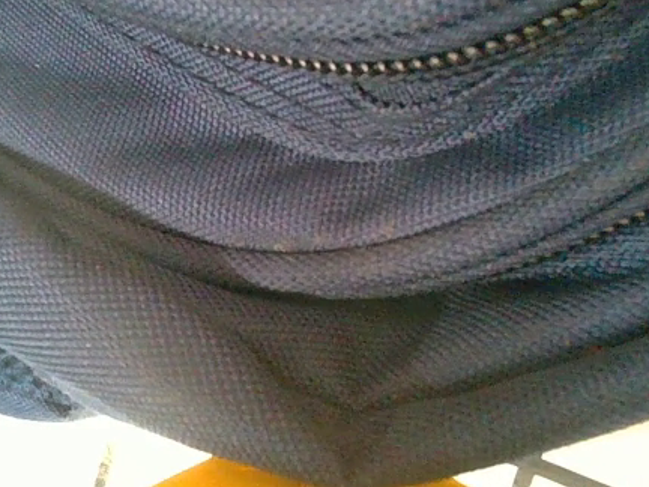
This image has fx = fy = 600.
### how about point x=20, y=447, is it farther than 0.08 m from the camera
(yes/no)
Yes

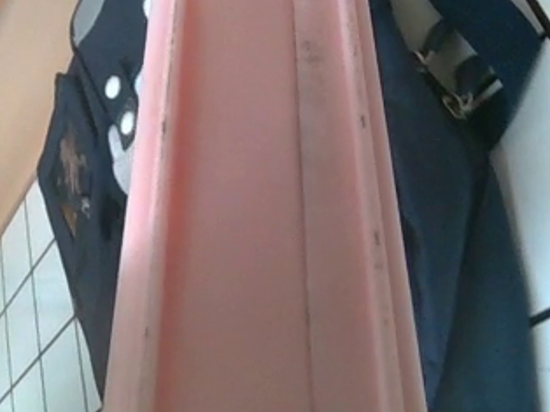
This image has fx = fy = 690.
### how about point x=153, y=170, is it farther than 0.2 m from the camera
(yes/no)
No

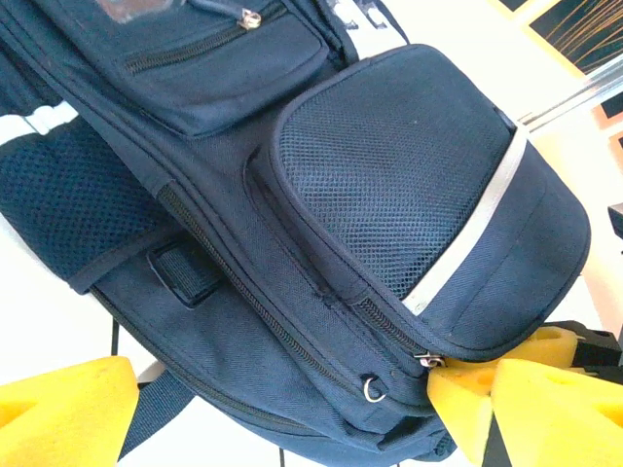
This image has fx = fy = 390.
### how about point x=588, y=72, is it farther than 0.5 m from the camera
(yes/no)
Yes

